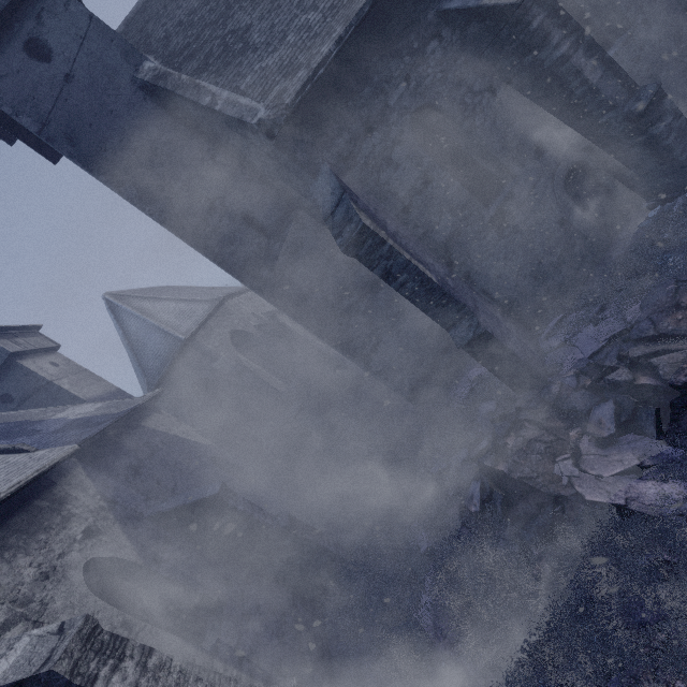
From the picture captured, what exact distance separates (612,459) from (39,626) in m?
8.24

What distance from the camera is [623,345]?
5641 mm

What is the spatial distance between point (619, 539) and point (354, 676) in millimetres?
5764

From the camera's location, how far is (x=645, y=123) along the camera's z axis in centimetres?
634

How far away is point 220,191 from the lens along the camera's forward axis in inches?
342

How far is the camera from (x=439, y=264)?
7.03 metres

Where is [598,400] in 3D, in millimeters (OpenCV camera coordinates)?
(3986, 898, 5371)

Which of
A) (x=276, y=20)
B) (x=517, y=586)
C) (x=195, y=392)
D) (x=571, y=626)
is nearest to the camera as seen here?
(x=571, y=626)

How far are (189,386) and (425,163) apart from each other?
40.9ft

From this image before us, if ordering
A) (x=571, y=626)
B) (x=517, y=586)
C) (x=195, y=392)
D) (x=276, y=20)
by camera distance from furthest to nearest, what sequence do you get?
(x=195, y=392) > (x=276, y=20) > (x=517, y=586) > (x=571, y=626)

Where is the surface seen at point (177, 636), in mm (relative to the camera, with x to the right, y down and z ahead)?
(-3014, 5316, 6242)

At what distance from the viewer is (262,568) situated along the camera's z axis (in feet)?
27.5

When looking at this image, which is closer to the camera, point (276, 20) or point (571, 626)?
point (571, 626)

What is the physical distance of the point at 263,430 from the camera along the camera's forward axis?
15633mm

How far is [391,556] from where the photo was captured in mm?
7324

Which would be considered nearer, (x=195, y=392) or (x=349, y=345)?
(x=349, y=345)

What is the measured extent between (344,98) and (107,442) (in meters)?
10.7

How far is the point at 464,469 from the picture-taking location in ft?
22.6

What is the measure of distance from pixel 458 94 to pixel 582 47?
2137 millimetres

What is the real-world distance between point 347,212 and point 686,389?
5.40m

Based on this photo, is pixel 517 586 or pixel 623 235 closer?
pixel 517 586

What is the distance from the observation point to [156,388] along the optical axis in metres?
14.4

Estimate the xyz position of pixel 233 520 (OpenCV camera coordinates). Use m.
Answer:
(-2.60, 4.17, 8.12)
